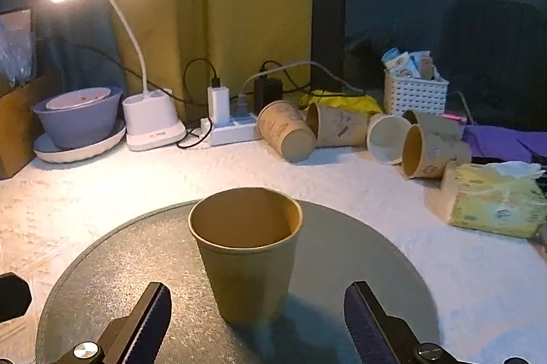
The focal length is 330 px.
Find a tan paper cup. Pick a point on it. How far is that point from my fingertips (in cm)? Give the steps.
Where the fingertips would meet: pixel (260, 290), depth ~ 12.9 cm
Tan paper cup: pixel (245, 230), depth ~ 22.7 cm
Forward = object depth - fingertip depth = 22.7 - 12.9 = 9.8 cm
Right of the fingertips ~ -1.0 cm
Down from the fingertips ~ -1.6 cm
Total distance = sqrt(forward**2 + right**2 + down**2) = sqrt(9.8**2 + (-1.0)**2 + (-1.6)**2) = 10.0 cm
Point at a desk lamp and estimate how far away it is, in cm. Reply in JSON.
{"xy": [151, 118], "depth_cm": 52.2}
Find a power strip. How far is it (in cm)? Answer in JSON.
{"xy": [242, 128], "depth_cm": 50.8}
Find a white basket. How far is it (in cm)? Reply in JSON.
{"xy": [403, 92], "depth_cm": 45.9}
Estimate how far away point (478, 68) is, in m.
0.624
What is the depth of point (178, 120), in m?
0.561
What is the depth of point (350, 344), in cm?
19.7
